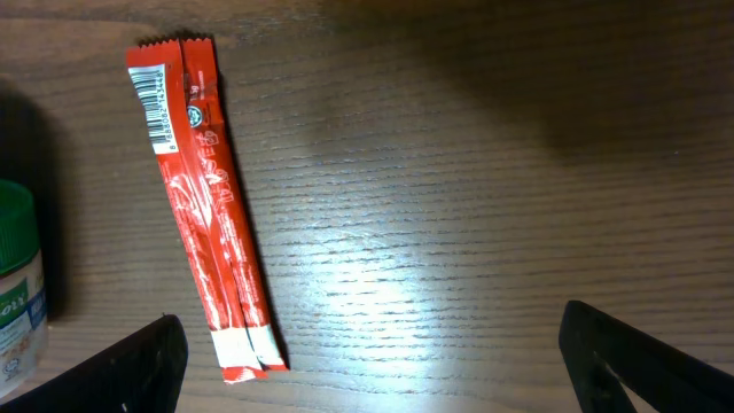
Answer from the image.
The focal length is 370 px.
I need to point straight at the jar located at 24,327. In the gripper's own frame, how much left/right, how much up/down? left by 14.6 cm, down by 4.3 cm
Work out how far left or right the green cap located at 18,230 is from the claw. left by 14.2 cm
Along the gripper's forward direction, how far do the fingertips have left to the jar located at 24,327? roughly 5.0 cm
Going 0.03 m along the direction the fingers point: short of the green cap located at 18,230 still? yes
